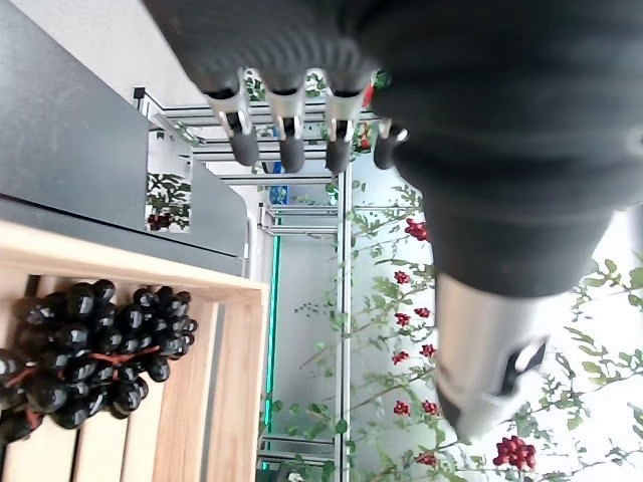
Operator: What's the distance to the spot at pixel (56, 396) from the camera position?
Robot: 7.7 in
Operator: How much distance separates the camera from the spot at pixel (480, 49)?
Robot: 1.8 in
Operator: delta depth the spot at pixel (291, 40) vs the spot at pixel (494, 14)?
Robot: 1.0 in
Operator: Quick sanity check: the spot at pixel (451, 353) more than 6 in out from the camera? (Y/N)
Robot: N
Operator: I want to know how far the spot at pixel (16, 29) is from the camera.
Robot: 9.2 in
Operator: The spot at pixel (47, 337) — depth?
Robot: 8.2 in
Operator: Distance between the spot at pixel (291, 40) and the spot at pixel (451, 353) please
Robot: 3.2 in
